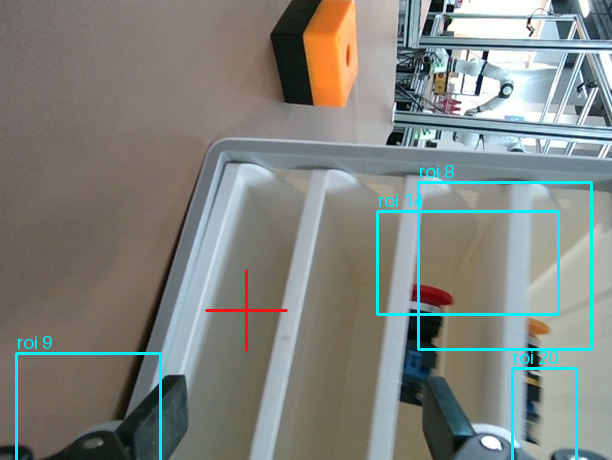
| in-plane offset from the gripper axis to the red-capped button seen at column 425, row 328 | right by 7.2 cm, up by 0.1 cm |
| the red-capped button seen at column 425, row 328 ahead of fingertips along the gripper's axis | 9.8 cm |
